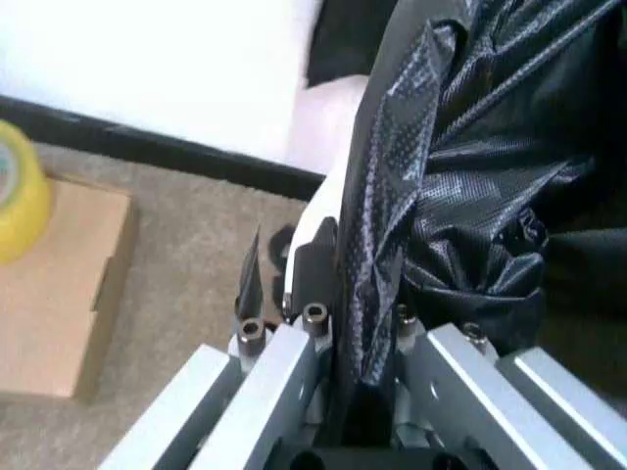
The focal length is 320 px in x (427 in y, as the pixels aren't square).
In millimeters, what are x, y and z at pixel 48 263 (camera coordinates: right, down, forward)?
(-286, 22, 339)

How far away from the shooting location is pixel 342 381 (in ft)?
0.282

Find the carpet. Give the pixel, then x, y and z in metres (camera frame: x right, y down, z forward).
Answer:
[186, 255], at (-0.179, 0.019, 0.451)

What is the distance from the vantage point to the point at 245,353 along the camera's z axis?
3.50 inches

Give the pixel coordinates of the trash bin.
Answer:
(327, 197)

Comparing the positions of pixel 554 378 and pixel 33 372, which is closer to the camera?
pixel 554 378

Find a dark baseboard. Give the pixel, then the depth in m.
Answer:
(157, 152), 0.470 m

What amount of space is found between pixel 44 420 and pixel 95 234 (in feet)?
0.511

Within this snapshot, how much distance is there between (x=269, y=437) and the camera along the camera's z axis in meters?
0.066

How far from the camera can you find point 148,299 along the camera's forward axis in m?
0.414

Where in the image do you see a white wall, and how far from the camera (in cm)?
[147, 60], 37.7 cm

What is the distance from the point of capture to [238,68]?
386 mm

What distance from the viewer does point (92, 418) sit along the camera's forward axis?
34.8 centimetres

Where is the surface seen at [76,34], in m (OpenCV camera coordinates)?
(-0.268, -0.173, 0.355)

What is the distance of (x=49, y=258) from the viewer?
0.342 m

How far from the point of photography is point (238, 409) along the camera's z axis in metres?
0.066

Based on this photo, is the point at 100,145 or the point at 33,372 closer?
the point at 33,372

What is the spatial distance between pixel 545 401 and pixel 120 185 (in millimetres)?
518

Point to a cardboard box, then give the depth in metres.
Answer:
[59, 284], 0.334 metres

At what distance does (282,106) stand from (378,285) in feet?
1.235

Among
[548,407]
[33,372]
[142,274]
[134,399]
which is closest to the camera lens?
[548,407]

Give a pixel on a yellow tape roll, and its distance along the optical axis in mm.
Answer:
[17,196], 320 mm

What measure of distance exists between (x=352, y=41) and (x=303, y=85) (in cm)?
10.5
